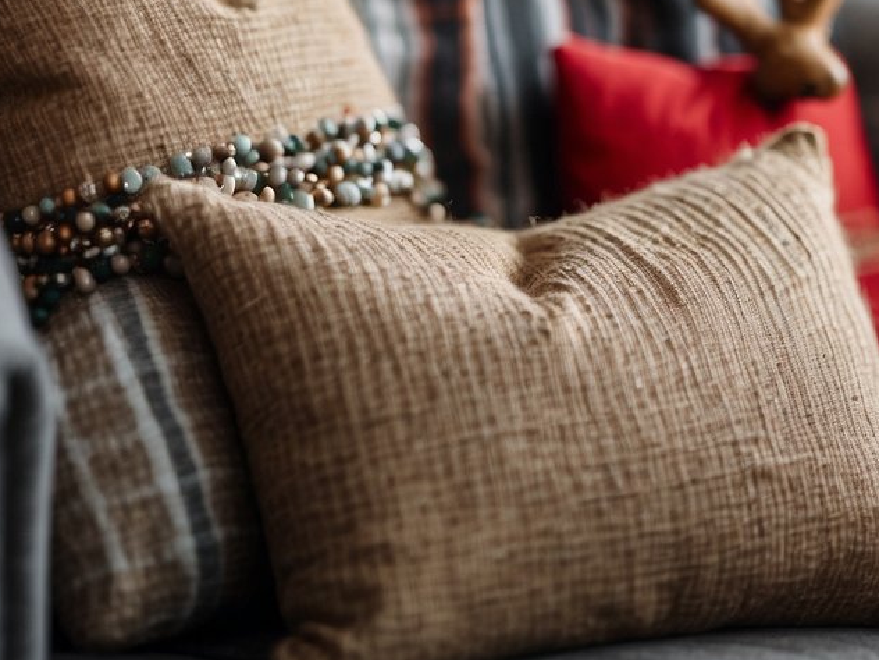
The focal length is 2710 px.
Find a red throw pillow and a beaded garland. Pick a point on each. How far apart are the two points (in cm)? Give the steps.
Red throw pillow: pixel (710, 126), depth ≈ 197.9 cm
Beaded garland: pixel (239, 171), depth ≈ 163.3 cm
Gap in the image plane ≈ 29.1 cm
Depth gap = 197.9 - 163.3 = 34.6 cm
Total distance = √(gap in the image plane² + depth gap²) = √(29.1² + 34.6²) = 45.2 cm
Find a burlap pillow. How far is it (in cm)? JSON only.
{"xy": [575, 425], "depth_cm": 150.2}
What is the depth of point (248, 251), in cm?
153.1
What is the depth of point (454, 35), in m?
1.982
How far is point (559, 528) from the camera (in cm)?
148.4
